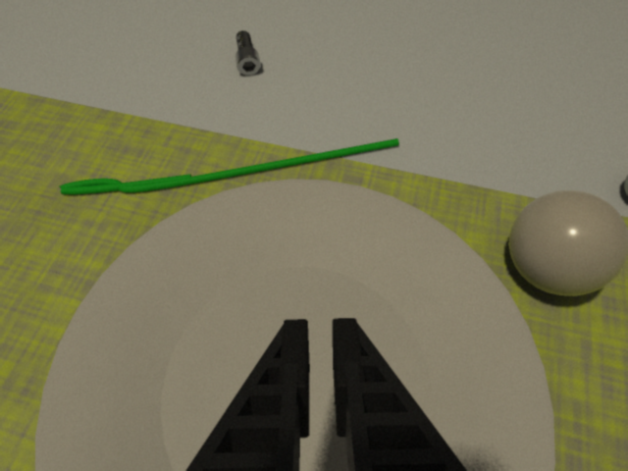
From this vantage point, how far off is the bolt located at (246, 55) (mm)?
345 mm.
does the plate located at (267, 271) exceed 200 mm in distance from the camera
Yes or no?
Yes.
Checking: how far is the ball located at (569, 242) from my camera right now (mm)?
223 mm.
Report the depth value at the spot at pixel (479, 364). (in mm)
232 mm.
please estimate depth for the spot at pixel (557, 26)
(in mm)
388 mm.
The spot at pixel (63, 369) — depth (mm)?
225 mm.
